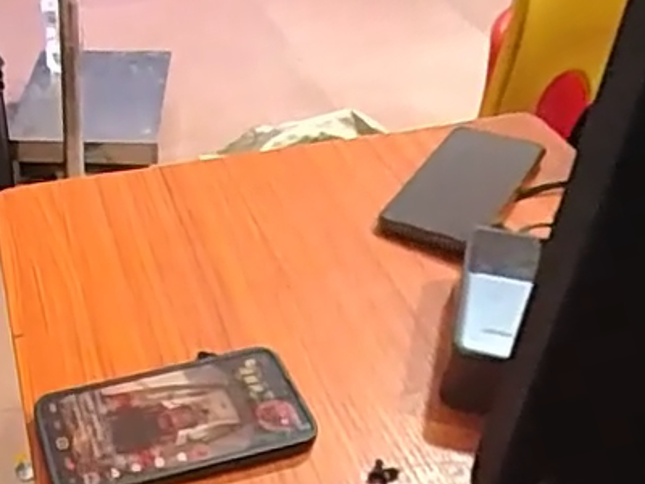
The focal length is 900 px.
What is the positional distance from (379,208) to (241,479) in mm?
294

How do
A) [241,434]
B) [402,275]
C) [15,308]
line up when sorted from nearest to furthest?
[241,434] < [15,308] < [402,275]

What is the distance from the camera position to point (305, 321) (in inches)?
25.53

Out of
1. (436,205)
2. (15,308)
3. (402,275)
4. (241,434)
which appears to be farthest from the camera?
(436,205)

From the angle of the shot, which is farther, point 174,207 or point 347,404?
point 174,207

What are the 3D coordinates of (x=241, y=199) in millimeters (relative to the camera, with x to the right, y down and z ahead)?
(-68, -36, 755)

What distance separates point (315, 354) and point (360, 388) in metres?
0.039

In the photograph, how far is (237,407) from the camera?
564 mm

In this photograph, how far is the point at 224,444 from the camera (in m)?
0.537

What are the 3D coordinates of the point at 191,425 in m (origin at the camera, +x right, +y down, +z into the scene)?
(-0.080, 0.112, 0.548)

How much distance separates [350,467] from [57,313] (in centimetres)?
23.8

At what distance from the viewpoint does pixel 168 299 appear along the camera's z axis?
2.188ft

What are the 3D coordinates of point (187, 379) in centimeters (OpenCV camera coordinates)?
(-8.5, 8.8, 57.3)

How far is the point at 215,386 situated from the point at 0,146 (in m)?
1.221

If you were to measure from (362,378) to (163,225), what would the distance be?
0.681 ft

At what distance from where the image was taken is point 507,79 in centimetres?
109.4

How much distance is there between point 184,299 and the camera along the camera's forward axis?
2.186ft

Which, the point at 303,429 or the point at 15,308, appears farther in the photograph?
the point at 15,308

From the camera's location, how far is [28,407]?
553 mm

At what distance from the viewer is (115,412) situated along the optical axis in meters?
0.548

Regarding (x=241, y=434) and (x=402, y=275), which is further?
(x=402, y=275)

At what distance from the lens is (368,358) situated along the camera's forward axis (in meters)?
0.626

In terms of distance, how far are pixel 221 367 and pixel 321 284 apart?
12.4 cm
